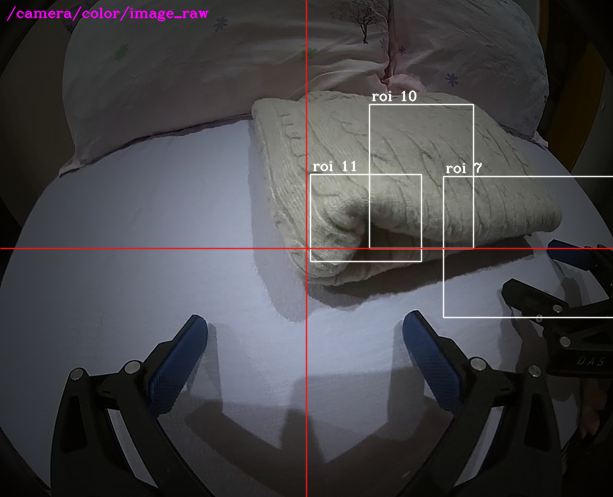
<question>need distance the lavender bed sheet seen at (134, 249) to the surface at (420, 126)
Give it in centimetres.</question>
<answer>22.4</answer>
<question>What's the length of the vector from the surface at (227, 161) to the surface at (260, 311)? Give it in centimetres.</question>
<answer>14.1</answer>
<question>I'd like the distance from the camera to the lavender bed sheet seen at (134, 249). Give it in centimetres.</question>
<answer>14.2</answer>
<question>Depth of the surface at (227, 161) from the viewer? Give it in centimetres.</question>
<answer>19.1</answer>
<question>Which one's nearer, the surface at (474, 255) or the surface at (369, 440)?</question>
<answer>surface at (369, 440)</answer>
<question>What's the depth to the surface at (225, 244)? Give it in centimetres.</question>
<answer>14.3</answer>
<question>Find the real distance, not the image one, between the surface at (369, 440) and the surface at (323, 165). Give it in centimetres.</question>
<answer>13.5</answer>
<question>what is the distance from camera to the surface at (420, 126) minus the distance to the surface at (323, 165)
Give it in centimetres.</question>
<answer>2.8</answer>
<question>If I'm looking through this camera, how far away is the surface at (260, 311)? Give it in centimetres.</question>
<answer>12.1</answer>
